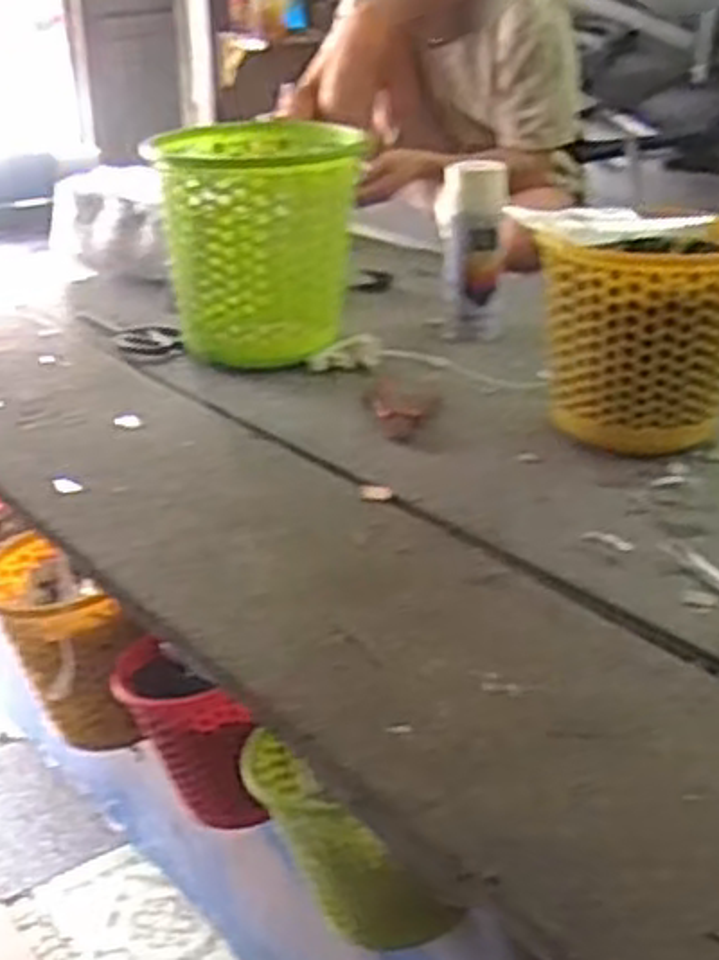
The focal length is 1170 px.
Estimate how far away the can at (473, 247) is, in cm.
136.7
